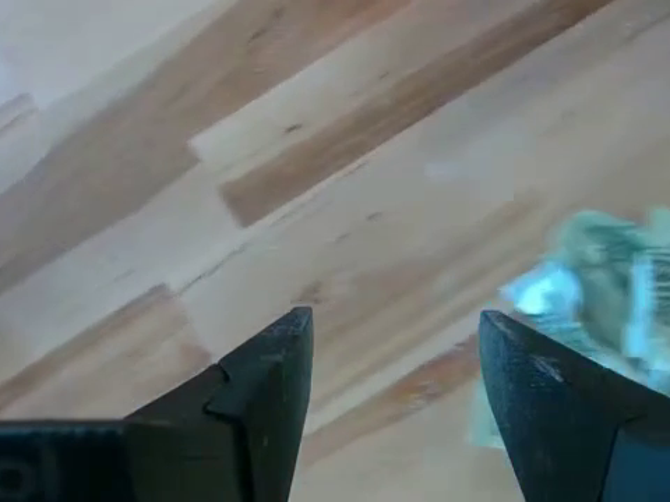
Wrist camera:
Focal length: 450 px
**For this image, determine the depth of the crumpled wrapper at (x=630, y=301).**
The camera is 17.1 cm from the crumpled wrapper at (x=630, y=301).

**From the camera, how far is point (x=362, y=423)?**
Close to 18.9 cm.

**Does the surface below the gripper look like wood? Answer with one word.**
Yes

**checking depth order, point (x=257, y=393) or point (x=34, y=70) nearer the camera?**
It looks like point (x=257, y=393) is nearer.

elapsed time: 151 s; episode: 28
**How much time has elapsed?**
The elapsed time is 151 s.

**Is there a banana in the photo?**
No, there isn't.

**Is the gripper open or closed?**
The gripper is open.

